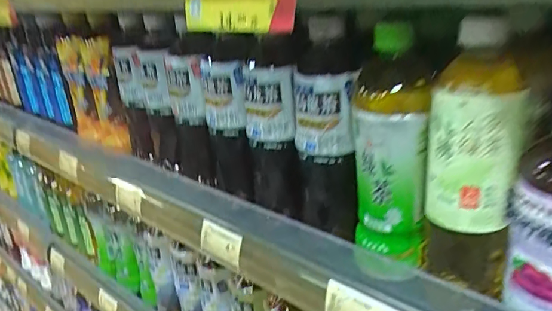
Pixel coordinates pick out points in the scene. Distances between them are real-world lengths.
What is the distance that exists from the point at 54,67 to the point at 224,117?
427 millimetres

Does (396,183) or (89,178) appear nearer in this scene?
(396,183)

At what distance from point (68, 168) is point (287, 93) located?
52.5cm

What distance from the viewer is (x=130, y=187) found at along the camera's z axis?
0.67m

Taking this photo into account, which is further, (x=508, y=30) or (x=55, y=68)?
(x=55, y=68)

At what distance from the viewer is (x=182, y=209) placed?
0.60 m

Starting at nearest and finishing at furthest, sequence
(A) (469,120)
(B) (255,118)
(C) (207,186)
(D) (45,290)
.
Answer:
1. (A) (469,120)
2. (B) (255,118)
3. (C) (207,186)
4. (D) (45,290)

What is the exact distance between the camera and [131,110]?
67.2cm

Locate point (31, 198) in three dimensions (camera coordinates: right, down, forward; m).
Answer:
(-0.551, 0.096, 1.080)

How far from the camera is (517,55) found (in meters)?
0.33

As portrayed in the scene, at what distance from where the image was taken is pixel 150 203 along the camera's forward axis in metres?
0.64

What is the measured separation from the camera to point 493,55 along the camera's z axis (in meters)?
0.33

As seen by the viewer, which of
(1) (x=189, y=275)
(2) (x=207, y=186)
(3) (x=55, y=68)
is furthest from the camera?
(3) (x=55, y=68)

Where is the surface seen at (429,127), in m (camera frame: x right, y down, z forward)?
(0.111, -0.020, 0.345)

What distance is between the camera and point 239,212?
53.0cm

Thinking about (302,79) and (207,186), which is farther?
(207,186)

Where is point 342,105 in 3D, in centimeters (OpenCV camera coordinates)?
(5.5, -4.1, 39.3)

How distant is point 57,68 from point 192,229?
401 millimetres

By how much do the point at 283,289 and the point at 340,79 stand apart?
8.90 inches

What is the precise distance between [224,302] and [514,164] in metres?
0.43

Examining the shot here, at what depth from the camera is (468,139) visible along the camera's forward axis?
31.6cm

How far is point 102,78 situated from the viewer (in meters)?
0.67

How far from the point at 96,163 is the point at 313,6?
548mm
